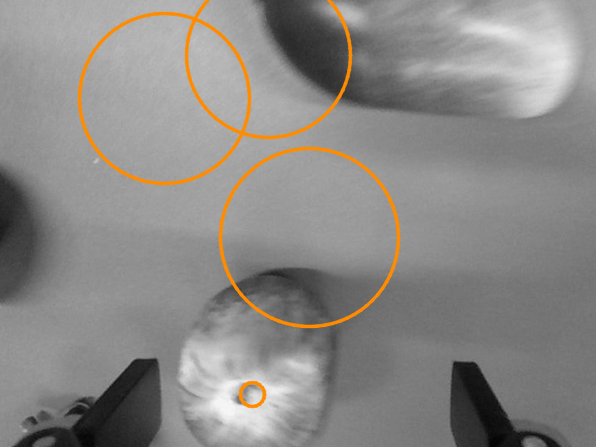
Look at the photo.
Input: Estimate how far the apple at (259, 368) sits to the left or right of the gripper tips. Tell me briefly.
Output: 2.0 cm to the left, more or less.
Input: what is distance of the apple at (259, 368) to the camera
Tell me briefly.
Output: Maybe 19.2 cm.
